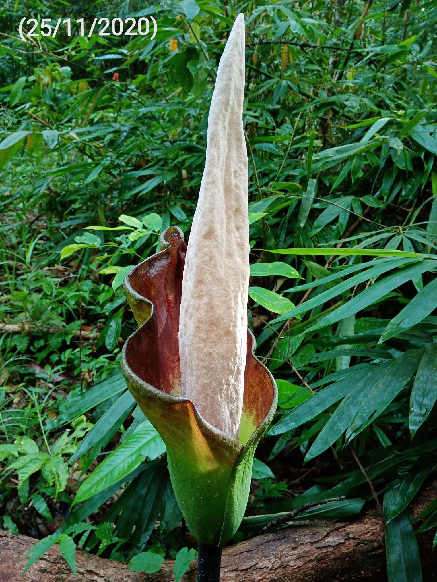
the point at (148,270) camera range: 72.5cm
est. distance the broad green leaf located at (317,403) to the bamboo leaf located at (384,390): 12.0cm
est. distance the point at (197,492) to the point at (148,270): 27.9cm
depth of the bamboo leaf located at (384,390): 94.0cm
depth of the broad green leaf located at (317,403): 99.6cm
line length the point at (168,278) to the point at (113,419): 45.5cm
